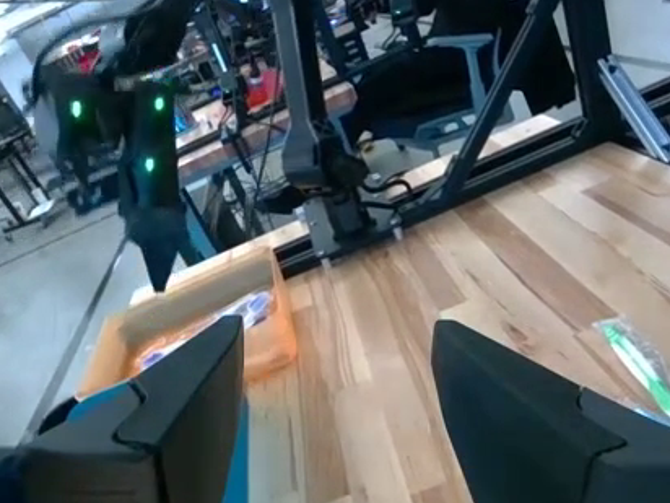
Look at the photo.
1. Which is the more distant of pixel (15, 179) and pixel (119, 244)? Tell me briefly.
Given pixel (15, 179) and pixel (119, 244), the farther one from the lens is pixel (15, 179).
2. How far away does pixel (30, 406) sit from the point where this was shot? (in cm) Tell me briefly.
The depth of pixel (30, 406) is 249.9 cm.
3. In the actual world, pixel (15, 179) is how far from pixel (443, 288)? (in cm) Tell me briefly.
The distance from pixel (15, 179) to pixel (443, 288) is 571.0 cm.
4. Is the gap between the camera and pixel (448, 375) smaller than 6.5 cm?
no
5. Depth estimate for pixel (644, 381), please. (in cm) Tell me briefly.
Pixel (644, 381) appears at a camera distance of 40.1 cm.
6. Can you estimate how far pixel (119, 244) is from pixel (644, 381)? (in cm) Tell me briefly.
distance from pixel (644, 381) to pixel (119, 244) is roughly 421.8 cm
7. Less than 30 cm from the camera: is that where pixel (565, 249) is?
no
